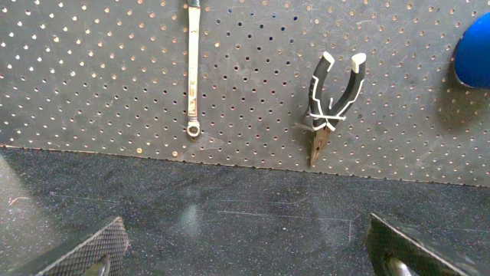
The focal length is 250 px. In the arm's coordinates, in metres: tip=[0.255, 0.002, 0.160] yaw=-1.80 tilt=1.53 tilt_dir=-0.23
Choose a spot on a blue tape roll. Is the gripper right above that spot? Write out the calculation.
Blue tape roll: pixel (473, 52)
Spot straight below the gripper: below the picture
Offset right in the picture ≈ 0.254 m
Offset up in the picture ≈ 0.253 m
Picture right, in the arm's axes = (cos(yaw), sin(yaw)) = (cos(-1.80), sin(-1.80)) = (-0.227, -0.974)
Picture up, in the arm's axes = (-sin(yaw), cos(yaw)) = (0.974, -0.227)
Move = offset right × picture right + offset up × picture up = 0.254 × (-0.227, -0.974) + 0.253 × (0.974, -0.227) = (0.189, -0.305) m
New position = tip + move = (0.255, 0.002) + (0.189, -0.305) = (0.444, -0.303) m
Length of the move = √(0.189² + (-0.305)²) = 0.359 m
Lined up (within 0.02 m)? 0.359 ≥ 0.02, so no
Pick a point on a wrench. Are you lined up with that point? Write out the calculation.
Wrench: pixel (194, 69)
Spot straight below the gripper: below the picture
Offset right in the picture ≈ -0.074 m
Offset up in the picture ≈ 0.247 m
Picture right, in the arm's axes = (cos(yaw), sin(yaw)) = (cos(-1.80), sin(-1.80)) = (-0.227, -0.974)
Picture up, in the arm's axes = (-sin(yaw), cos(yaw)) = (0.974, -0.227)
Move = offset right × picture right + offset up × picture up = -0.074 × (-0.227, -0.974) + 0.247 × (0.974, -0.227) = (0.257, 0.016) m
New position = tip + move = (0.255, 0.002) + (0.257, 0.016) = (0.512, 0.018) m
Length of the move = √(0.257² + 0.016²) = 0.257 m
Lined up (within 0.02 m)? 0.257 ≥ 0.02, so no
